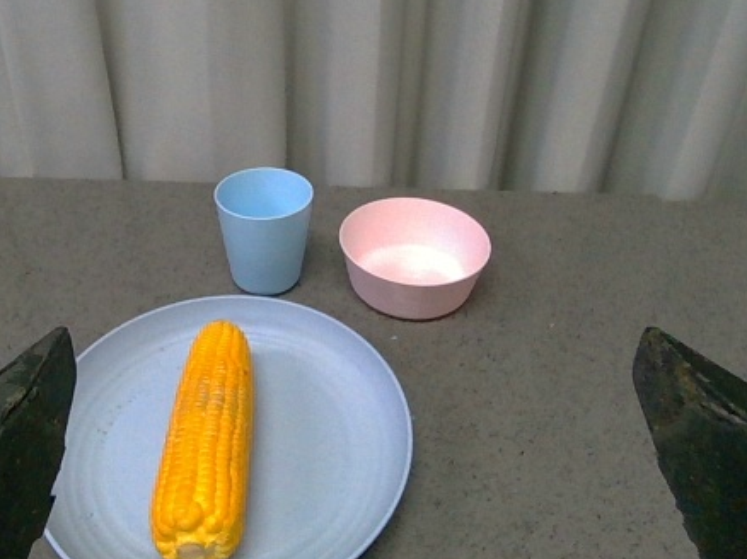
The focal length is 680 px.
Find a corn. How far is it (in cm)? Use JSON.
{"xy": [200, 498], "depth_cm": 33.7}
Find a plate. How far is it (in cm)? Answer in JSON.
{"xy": [331, 455], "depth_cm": 41.3}
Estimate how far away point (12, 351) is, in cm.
50.2
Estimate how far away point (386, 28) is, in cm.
63.0
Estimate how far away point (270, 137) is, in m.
0.691
